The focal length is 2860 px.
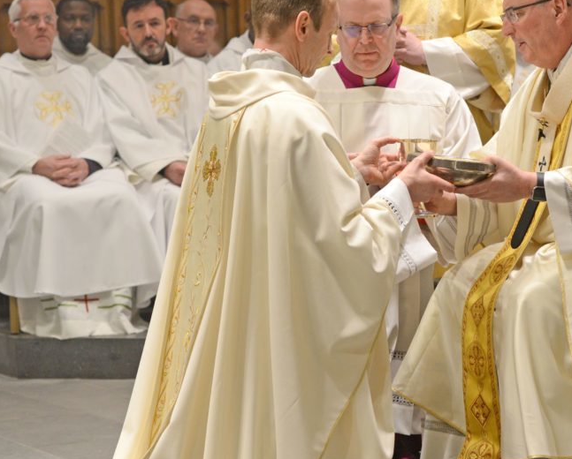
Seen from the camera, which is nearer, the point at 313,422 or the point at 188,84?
the point at 313,422

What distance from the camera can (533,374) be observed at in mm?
7289

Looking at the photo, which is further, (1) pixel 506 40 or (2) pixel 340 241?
(1) pixel 506 40

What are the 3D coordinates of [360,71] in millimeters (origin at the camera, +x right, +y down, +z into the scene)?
(227, -482, 8736)

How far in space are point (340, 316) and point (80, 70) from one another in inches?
327

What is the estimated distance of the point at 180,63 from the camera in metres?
15.3

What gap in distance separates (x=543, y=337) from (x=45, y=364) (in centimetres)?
564

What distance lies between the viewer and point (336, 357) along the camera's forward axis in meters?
6.86

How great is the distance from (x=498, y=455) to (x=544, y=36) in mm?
1172

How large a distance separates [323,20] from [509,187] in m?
0.71

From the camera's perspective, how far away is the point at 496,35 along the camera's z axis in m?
10.3

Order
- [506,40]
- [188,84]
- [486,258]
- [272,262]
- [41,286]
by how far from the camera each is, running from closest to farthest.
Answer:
[272,262]
[486,258]
[506,40]
[41,286]
[188,84]

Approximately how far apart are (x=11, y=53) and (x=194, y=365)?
26.7ft

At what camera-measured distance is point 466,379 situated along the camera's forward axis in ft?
25.2

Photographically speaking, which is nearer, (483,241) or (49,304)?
(483,241)

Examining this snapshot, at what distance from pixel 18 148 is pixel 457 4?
12.6 ft

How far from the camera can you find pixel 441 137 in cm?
881

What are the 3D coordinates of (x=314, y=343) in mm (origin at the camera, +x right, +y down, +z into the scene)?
(68, 274, 6858)

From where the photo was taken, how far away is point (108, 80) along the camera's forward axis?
1475 cm

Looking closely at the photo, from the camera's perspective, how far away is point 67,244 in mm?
13101

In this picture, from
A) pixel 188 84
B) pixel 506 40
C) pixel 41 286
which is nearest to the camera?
pixel 506 40

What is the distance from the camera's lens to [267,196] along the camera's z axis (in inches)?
268

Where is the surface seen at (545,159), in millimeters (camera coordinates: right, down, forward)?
(729, -198, 8045)
